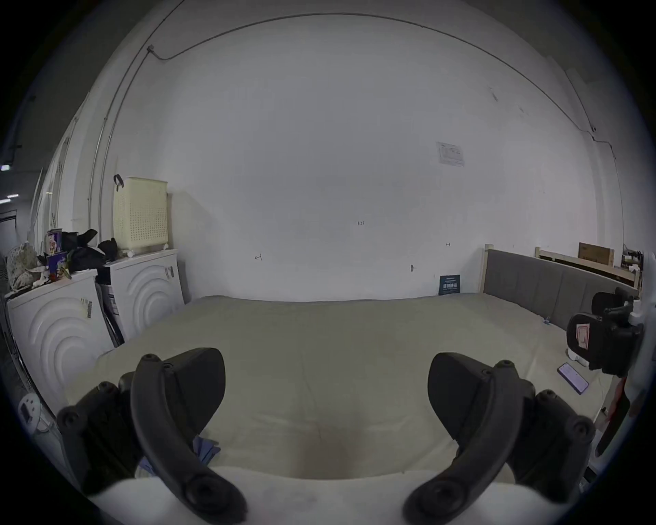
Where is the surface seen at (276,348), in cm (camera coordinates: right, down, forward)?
(-18.5, 30.7, 63.8)

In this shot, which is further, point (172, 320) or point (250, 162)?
point (250, 162)

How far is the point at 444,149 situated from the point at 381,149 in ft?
1.54

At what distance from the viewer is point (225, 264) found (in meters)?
1.18

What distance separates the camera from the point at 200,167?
1.07 meters

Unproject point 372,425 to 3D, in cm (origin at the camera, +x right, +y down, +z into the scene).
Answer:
(9.9, 36.3, 32.6)

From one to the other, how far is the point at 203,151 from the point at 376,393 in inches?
65.08

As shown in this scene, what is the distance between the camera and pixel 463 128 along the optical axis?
3.185 feet

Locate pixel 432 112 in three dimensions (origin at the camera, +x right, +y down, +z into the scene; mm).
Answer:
(733, -1070, 966)

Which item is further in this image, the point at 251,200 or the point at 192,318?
the point at 251,200

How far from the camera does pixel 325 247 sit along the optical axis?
1.15 meters

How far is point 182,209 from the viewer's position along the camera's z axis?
112.0cm

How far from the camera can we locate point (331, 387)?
45.8 centimetres

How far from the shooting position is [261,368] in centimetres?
52.6

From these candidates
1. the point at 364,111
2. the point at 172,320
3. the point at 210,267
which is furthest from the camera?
the point at 210,267

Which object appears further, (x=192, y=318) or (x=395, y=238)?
(x=395, y=238)

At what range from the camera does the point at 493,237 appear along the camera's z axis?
1105mm

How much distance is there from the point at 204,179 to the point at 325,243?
0.96 metres

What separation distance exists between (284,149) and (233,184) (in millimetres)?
395

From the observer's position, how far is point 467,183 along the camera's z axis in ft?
3.45

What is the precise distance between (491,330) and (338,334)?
0.69 meters

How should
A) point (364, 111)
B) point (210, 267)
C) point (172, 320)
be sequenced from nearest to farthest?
1. point (172, 320)
2. point (364, 111)
3. point (210, 267)

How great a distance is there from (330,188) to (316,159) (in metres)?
0.21
